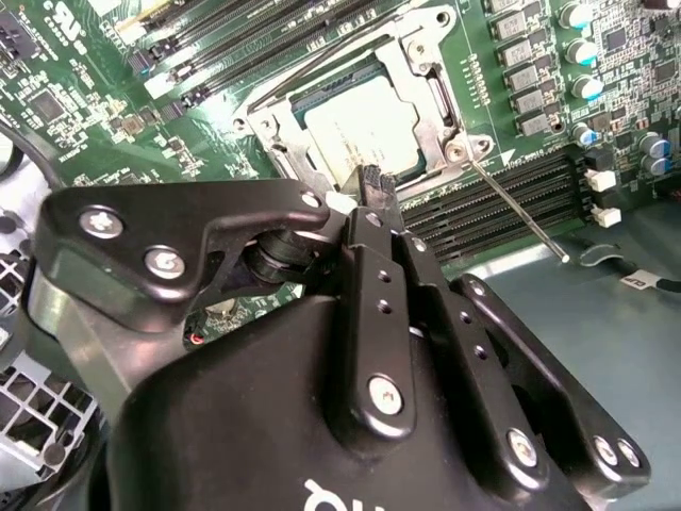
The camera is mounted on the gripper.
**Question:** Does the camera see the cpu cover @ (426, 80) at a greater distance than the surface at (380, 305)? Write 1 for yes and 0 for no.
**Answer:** 1

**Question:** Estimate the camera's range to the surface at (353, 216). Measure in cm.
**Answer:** 12.8

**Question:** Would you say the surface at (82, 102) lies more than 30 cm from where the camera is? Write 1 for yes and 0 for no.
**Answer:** 0

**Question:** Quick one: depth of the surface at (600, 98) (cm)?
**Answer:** 17.5

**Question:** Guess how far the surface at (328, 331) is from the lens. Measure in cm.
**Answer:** 8.4

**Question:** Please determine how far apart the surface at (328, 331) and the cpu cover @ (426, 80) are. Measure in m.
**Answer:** 0.126

